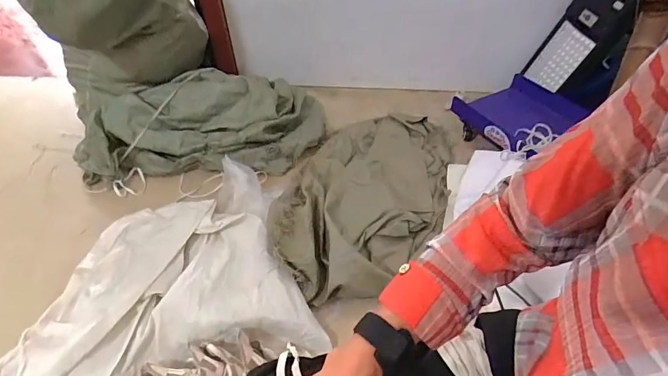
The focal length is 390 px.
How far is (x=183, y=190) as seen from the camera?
3.900ft

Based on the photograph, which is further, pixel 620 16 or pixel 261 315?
pixel 620 16

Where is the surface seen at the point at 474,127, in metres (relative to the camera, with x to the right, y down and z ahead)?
(0.464, -0.200, 1.285)

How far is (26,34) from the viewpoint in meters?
2.129

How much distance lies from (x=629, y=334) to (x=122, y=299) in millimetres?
867

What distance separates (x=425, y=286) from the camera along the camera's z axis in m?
0.341

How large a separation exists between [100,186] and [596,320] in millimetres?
1240

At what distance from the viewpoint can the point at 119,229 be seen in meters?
0.918

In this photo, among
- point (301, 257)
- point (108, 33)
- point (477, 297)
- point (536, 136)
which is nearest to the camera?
point (477, 297)

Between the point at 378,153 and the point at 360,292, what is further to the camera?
the point at 378,153

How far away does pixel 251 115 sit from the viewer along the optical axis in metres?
1.206

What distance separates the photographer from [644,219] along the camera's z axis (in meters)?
0.203

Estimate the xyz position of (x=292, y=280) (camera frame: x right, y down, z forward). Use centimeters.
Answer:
(-9.0, 20.2, 84.7)

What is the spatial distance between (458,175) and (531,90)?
1.525ft

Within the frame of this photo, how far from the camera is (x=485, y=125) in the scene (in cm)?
128.9

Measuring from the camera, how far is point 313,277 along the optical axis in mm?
862

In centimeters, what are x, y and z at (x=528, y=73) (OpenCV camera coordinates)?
(69.8, -40.9, 139.3)

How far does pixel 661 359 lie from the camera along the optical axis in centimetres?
18.9

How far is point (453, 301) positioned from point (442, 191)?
2.633 ft

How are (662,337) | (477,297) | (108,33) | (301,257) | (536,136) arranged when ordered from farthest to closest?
(536,136)
(108,33)
(301,257)
(477,297)
(662,337)

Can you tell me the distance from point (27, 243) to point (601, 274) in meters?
1.260

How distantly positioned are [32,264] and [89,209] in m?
0.187

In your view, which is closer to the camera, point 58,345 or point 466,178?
point 58,345
